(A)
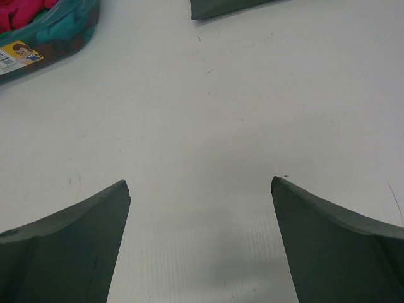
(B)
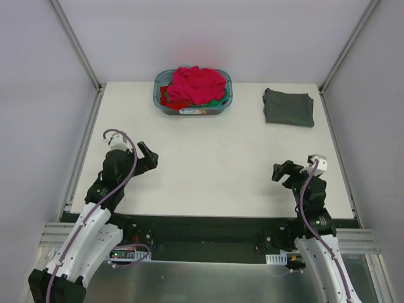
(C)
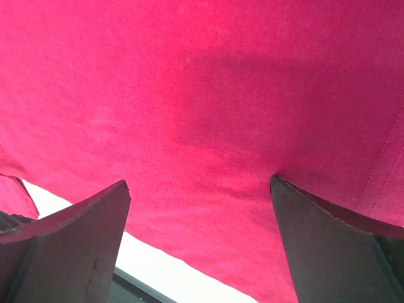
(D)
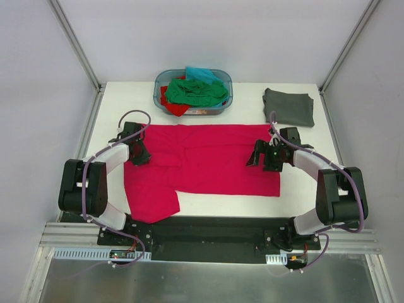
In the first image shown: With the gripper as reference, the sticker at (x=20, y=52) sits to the left.
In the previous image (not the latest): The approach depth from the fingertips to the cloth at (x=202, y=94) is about 3.6 centimetres.
